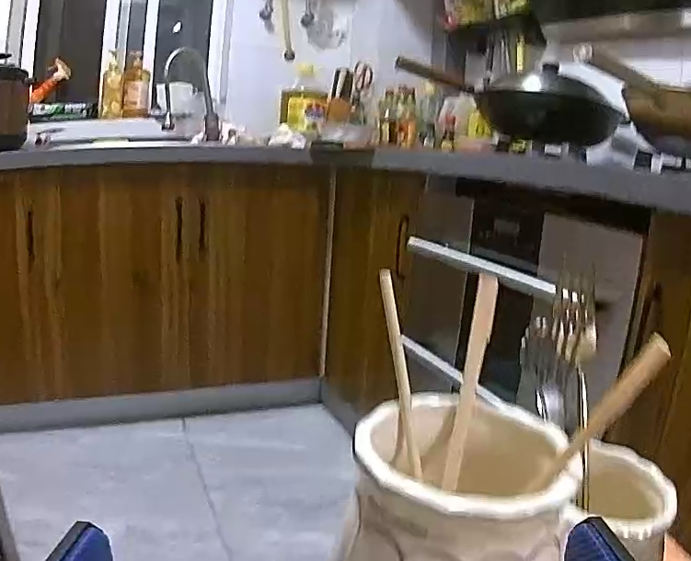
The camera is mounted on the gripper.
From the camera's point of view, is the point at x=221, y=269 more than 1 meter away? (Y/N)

Y

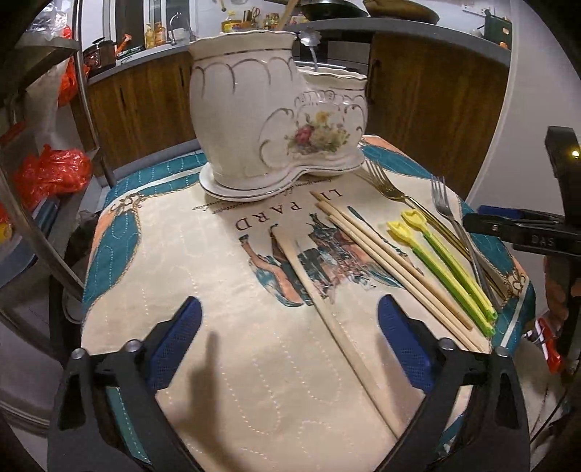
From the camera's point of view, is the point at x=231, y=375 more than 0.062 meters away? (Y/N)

Y

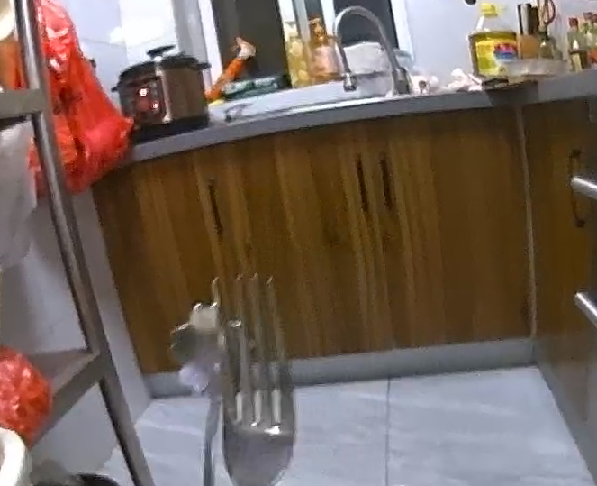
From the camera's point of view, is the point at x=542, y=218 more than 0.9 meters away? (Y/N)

Y

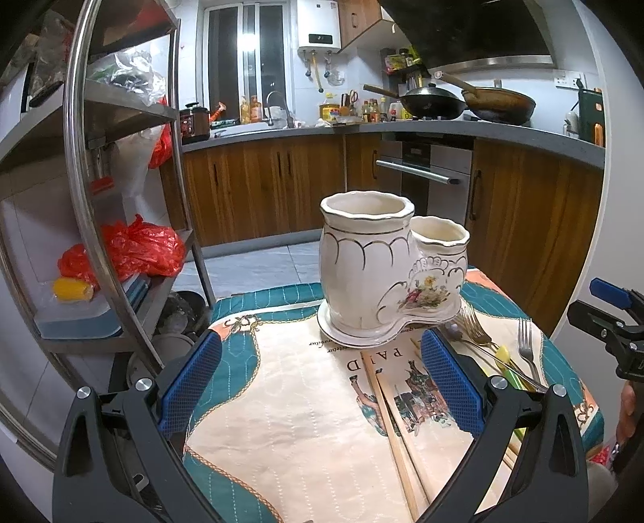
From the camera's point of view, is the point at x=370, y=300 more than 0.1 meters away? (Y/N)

Y

